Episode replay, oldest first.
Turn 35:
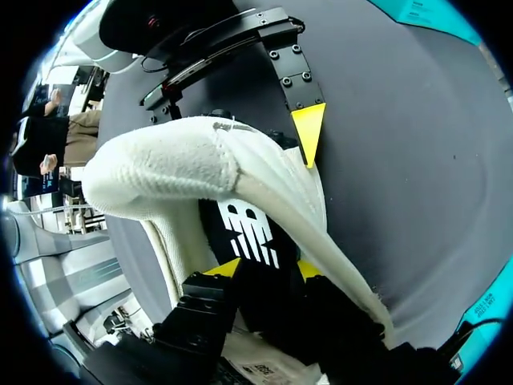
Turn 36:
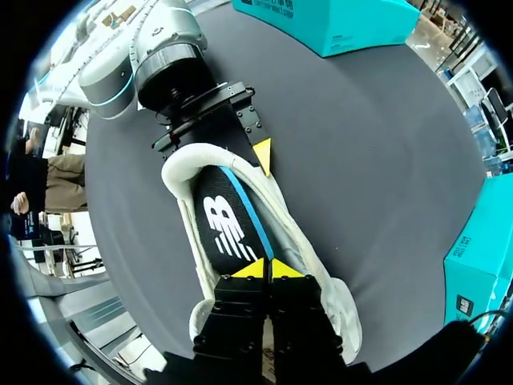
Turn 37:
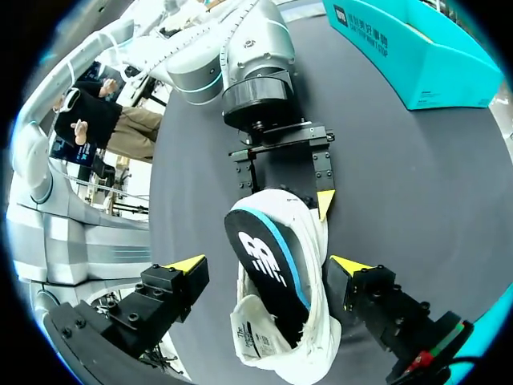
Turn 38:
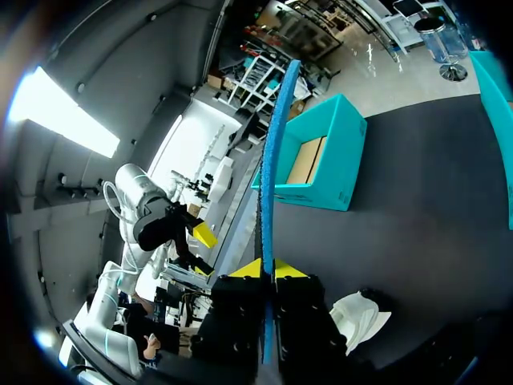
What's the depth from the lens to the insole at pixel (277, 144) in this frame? 81 millimetres.
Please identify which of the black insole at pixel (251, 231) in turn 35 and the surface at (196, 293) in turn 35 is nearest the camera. The surface at (196, 293) in turn 35.
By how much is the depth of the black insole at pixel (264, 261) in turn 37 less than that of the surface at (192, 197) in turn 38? 3986 millimetres.
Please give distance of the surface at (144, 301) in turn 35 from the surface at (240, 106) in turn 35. 423 millimetres.
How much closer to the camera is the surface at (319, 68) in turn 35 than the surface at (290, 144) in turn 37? 78 millimetres.
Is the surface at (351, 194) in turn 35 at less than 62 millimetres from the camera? No.
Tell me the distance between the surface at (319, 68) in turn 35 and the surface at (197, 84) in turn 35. 128 millimetres.
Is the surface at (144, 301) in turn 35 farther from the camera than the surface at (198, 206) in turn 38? No.
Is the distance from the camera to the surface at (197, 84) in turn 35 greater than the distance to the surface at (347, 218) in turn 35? Yes.
